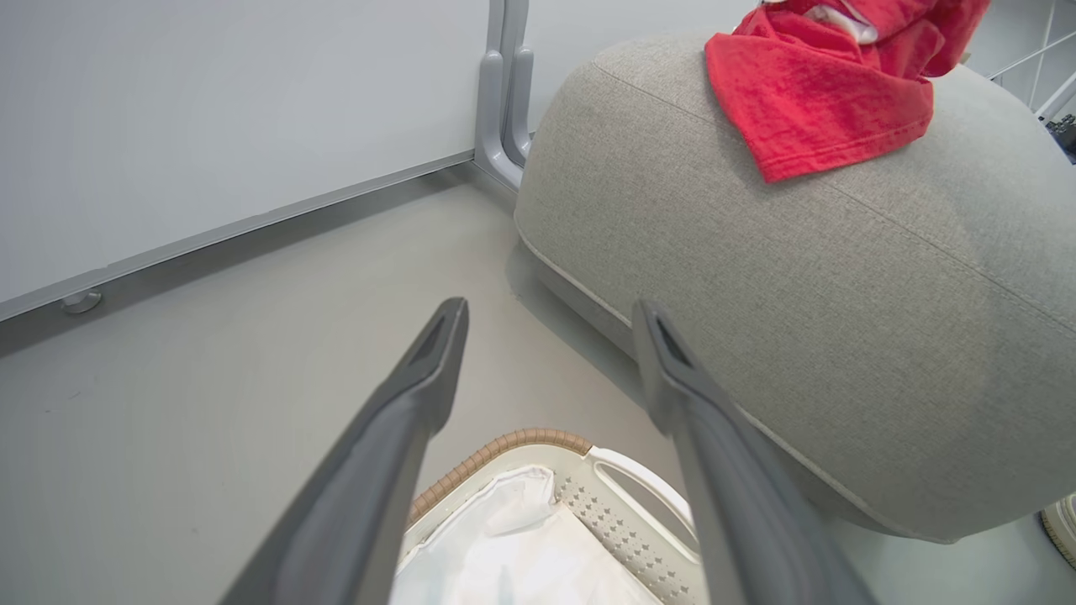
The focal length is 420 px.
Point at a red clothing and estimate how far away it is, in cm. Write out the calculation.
Location: (824, 110)
Edge pixels: (719, 103), (962, 50)
Size in pixels = sqrt((962 - 719)^2 + (103 - 50)^2) = 249 px
Actual size: about 18.1 cm
Depth = focal length * actual size / size in pixels = 420 * 18.1 / 249 = 30.5 cm
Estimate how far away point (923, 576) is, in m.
0.377
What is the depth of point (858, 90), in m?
0.276
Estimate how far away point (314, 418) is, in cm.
39.4
